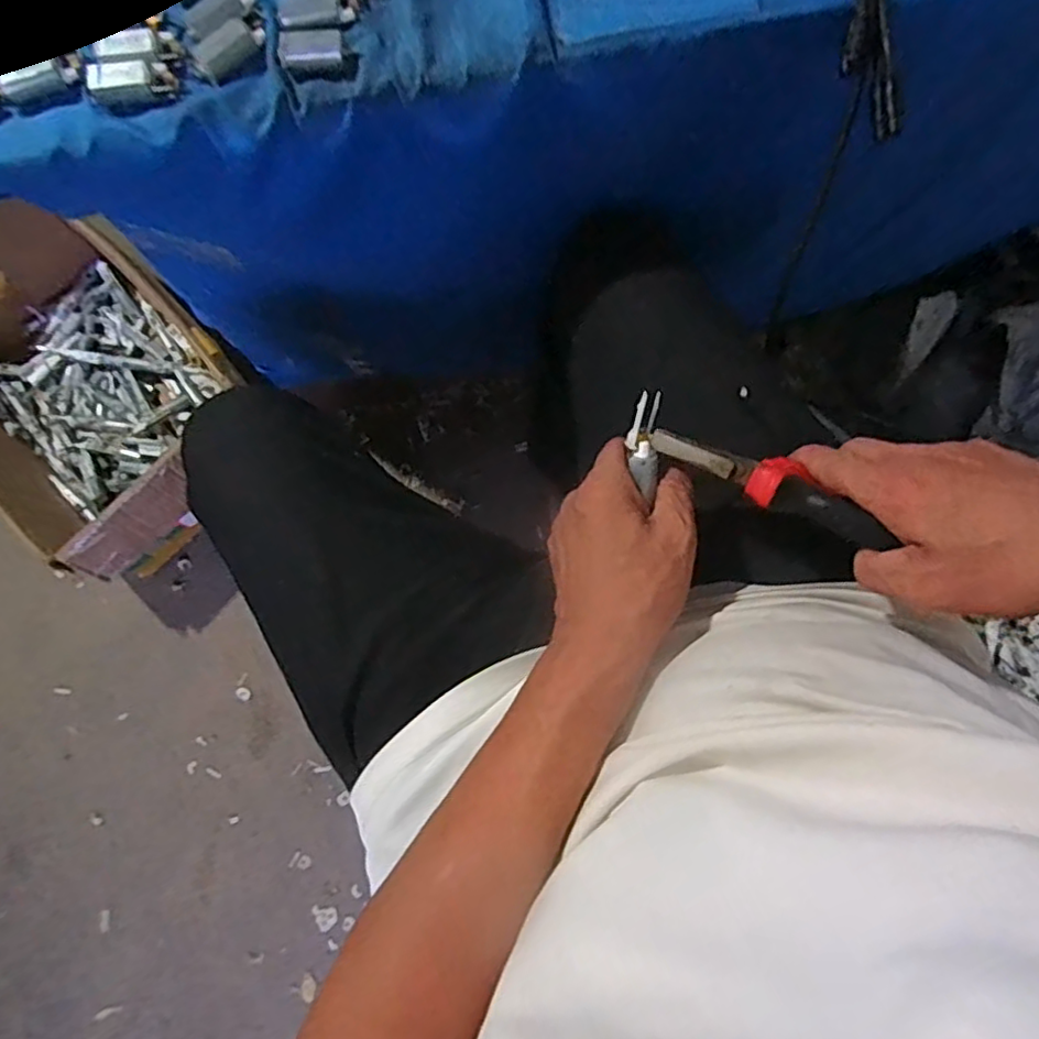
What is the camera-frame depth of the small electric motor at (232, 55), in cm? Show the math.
Edges: (198, 74), (263, 28)
True size parallel to the image plane ≈ 4.4 cm
Apparent size = √((263 - 198)² + (74 - 28)²) = 80 px
Focal length ≈ 670 px
Distance from the camera = focal length × true size / apparent size = 670 × 4.4 / 80 = 36.9 cm
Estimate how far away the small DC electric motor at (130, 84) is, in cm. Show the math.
Edges: (86, 89), (176, 80)
True size parallel to the image plane ≈ 5.1 cm
Apparent size = √((176 - 86)² + (89 - 80)²) = 90 px
Distance from the camera = focal length × true size / apparent size = 670 × 5.1 / 90 = 38.0 cm
